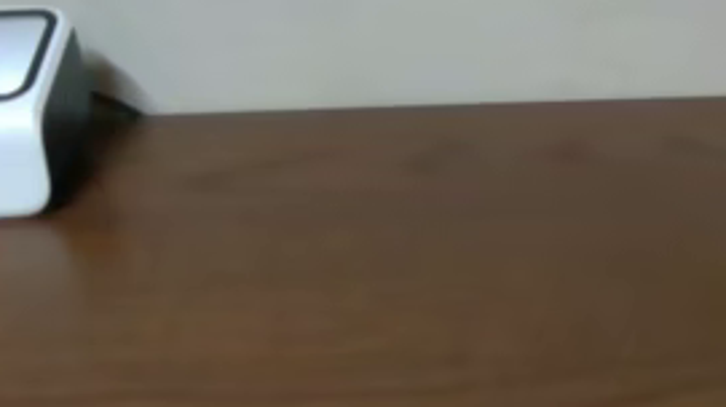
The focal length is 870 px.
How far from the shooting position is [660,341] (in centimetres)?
36.9

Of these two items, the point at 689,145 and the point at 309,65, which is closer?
the point at 689,145

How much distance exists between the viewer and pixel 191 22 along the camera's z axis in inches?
23.23

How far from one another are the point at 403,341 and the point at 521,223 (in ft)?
0.367

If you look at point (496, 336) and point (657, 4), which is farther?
point (657, 4)

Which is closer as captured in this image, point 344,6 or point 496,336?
point 496,336

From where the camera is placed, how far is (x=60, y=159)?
1.697 ft

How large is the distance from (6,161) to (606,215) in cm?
32.1

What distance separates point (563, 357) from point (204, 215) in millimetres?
224

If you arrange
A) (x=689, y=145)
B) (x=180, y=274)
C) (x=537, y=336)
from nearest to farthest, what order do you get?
(x=537, y=336) < (x=180, y=274) < (x=689, y=145)

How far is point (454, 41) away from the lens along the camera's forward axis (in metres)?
0.581

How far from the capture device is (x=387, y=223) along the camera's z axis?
47.0 centimetres

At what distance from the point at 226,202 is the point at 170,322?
0.108 metres

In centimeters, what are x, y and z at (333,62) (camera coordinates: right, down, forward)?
(-1.8, -9.4, 59.5)

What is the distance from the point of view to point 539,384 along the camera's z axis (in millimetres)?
353

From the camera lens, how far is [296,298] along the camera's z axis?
419 mm

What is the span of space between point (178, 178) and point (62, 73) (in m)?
0.087

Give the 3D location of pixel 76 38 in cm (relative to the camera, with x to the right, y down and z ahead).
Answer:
(-17.1, -9.9, 55.3)

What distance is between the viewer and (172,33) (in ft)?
1.949

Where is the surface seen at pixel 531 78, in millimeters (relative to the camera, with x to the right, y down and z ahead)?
(117, -85, 589)

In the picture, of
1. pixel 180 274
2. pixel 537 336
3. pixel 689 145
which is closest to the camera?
pixel 537 336

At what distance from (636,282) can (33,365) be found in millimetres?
276

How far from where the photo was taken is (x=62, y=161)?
52.4 centimetres
